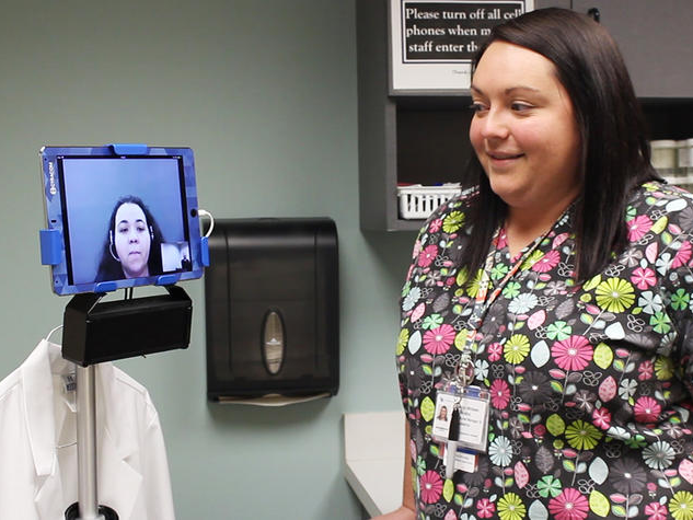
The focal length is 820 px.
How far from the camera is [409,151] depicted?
202 cm

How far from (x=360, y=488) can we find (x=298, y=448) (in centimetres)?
24

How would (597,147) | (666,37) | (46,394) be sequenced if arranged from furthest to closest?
1. (666,37)
2. (46,394)
3. (597,147)

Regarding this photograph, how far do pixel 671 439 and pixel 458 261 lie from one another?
1.23ft

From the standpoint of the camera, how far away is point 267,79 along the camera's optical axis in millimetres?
1990

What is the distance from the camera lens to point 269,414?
204cm

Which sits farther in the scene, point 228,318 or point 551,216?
point 228,318

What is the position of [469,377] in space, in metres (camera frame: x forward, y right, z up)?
(1.09, 0.16, -0.16)

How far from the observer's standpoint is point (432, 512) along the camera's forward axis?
1139 millimetres

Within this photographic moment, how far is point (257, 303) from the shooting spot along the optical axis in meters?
1.93

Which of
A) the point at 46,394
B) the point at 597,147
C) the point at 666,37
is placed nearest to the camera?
the point at 597,147

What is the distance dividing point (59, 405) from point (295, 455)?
90cm

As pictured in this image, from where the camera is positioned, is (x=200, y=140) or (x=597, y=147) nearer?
(x=597, y=147)

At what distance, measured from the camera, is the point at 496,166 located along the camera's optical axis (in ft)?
3.50

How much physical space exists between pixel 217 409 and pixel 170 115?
0.73 m

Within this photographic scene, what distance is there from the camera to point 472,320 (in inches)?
43.9

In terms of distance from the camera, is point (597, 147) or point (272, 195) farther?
point (272, 195)

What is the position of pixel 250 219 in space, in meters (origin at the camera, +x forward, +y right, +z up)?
(1.96, -0.23, 0.10)

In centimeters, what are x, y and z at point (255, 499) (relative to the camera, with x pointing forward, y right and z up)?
(205, -23, -60)

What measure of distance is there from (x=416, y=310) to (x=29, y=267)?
111 centimetres

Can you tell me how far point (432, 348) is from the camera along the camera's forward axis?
114 centimetres

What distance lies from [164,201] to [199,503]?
111 centimetres

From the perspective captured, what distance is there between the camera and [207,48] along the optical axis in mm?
1957
